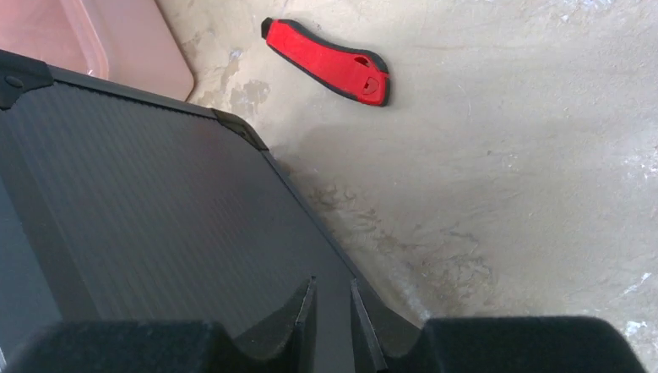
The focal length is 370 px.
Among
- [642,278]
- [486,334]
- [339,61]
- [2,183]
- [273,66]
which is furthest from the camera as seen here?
[273,66]

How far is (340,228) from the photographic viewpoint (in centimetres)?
34.0

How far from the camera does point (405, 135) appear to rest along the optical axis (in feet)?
0.959

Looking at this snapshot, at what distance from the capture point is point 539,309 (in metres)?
0.249

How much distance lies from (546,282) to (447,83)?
0.156 meters

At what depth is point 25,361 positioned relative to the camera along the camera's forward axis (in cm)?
3.2

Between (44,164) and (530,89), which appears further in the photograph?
(530,89)

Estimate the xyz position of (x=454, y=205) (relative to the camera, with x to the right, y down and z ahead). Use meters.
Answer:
(0.095, 0.015, 0.276)

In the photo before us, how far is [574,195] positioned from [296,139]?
0.234 m

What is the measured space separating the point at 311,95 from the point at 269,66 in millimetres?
61

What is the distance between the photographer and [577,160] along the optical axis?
226mm

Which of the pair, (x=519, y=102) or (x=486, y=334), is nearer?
(x=486, y=334)

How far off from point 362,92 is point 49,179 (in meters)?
0.208

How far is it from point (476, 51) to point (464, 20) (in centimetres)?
2.4

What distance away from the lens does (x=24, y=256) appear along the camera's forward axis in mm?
122

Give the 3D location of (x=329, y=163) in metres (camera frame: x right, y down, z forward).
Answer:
(0.001, -0.021, 0.338)

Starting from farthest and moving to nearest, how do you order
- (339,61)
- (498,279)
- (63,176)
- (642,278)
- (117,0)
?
(117,0) → (339,61) → (498,279) → (642,278) → (63,176)

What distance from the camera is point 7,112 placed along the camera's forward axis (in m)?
0.155

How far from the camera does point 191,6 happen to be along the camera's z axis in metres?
0.423

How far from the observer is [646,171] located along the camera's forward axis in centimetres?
20.7

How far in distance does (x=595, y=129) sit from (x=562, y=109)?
23mm

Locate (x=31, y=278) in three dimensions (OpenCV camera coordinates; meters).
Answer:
(-0.095, 0.030, 0.119)

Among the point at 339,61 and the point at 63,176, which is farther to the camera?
the point at 339,61
